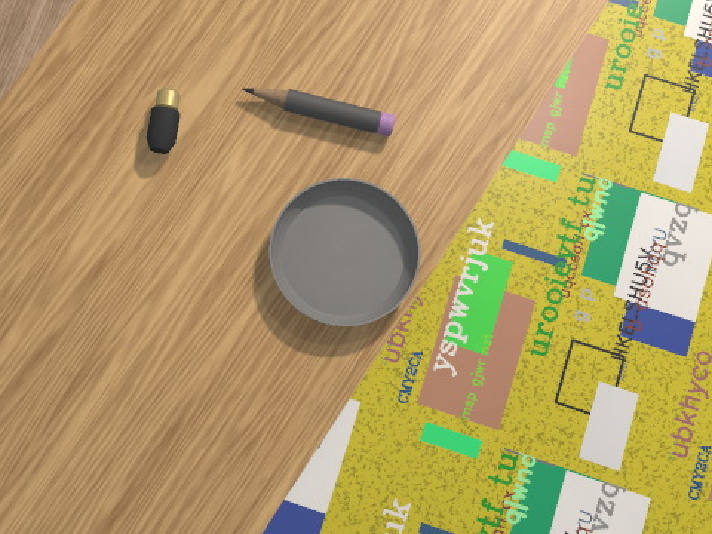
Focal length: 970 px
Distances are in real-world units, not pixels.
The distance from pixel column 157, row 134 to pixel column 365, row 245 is 6 inches.
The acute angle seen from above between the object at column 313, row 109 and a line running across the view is 14 degrees.
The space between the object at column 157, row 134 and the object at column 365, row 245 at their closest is 3 inches.
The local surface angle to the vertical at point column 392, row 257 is 90 degrees.
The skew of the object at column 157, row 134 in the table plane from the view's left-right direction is 83 degrees.
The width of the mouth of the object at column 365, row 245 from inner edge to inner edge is 4 inches.
